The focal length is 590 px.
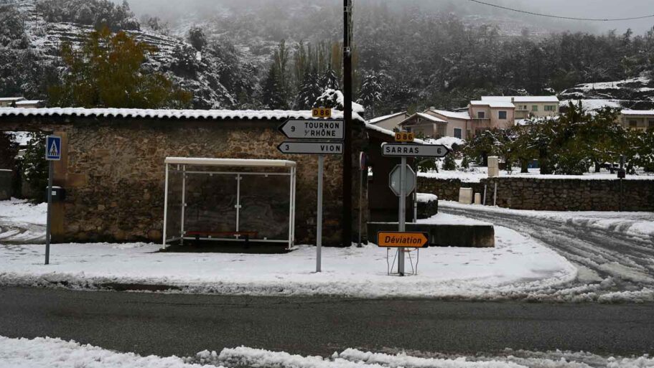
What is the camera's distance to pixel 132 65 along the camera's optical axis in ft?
126

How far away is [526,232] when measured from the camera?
19.2 metres

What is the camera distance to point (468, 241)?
14.5m

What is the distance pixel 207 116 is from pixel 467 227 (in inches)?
268

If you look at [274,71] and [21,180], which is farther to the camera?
[274,71]

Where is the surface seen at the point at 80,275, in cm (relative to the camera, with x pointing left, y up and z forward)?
(420, -156, 1022)

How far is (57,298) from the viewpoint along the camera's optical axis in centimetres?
863

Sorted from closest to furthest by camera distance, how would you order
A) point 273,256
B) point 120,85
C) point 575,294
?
point 575,294 → point 273,256 → point 120,85

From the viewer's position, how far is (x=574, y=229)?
68.6 feet

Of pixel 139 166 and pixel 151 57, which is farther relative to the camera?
pixel 151 57

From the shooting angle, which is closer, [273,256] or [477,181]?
[273,256]

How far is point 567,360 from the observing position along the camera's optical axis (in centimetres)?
564

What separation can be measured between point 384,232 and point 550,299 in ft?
9.45

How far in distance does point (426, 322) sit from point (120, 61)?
35277mm

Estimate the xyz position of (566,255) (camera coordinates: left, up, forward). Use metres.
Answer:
(-5.59, -1.67, 13.88)

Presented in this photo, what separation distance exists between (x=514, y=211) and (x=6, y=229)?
71.2ft

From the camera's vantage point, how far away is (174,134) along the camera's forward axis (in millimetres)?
14420

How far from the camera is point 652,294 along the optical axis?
30.3ft

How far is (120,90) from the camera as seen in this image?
37.0 meters

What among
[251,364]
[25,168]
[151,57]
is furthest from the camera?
[151,57]

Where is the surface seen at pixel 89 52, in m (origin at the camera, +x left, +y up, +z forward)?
(15.56, 8.66, 38.62)

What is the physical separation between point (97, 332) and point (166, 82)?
35070mm

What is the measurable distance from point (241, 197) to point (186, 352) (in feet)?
28.7
